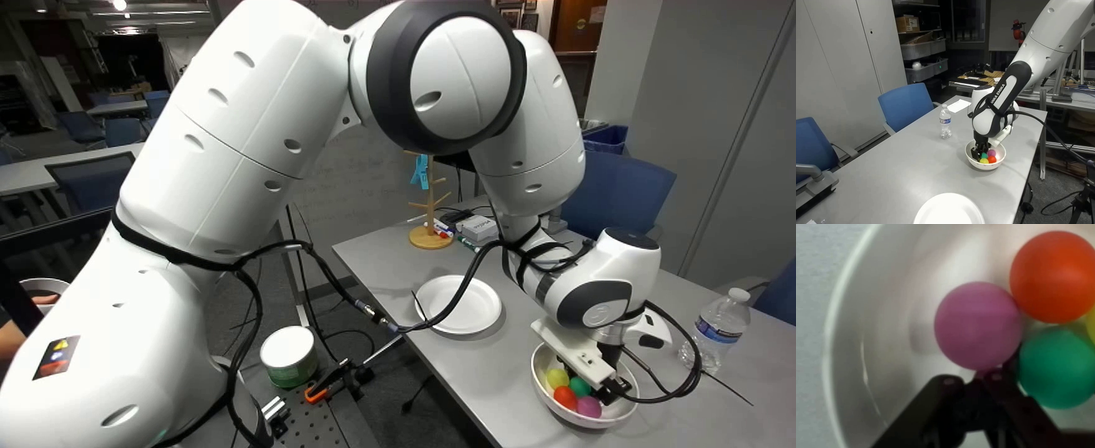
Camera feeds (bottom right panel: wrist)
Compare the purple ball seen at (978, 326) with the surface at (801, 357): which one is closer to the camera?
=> the purple ball seen at (978, 326)
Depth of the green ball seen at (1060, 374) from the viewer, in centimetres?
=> 13.1 centimetres
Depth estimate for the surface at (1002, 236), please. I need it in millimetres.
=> 146 millimetres
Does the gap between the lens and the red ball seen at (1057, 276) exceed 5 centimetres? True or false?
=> true
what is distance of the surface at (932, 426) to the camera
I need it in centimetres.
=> 10.1 centimetres
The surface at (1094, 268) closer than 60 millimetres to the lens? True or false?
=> false
